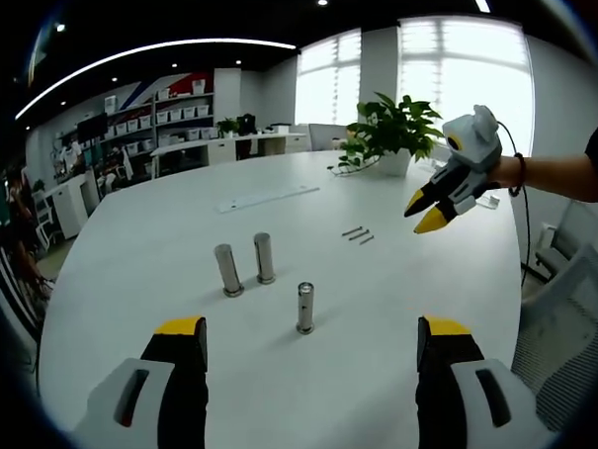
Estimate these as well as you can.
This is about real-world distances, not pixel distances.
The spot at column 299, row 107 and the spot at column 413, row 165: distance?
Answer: 380.3 cm
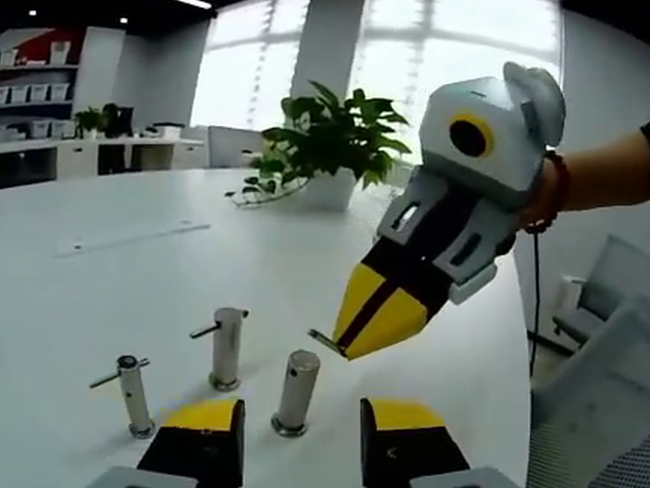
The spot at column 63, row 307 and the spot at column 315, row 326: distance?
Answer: 28.0 cm
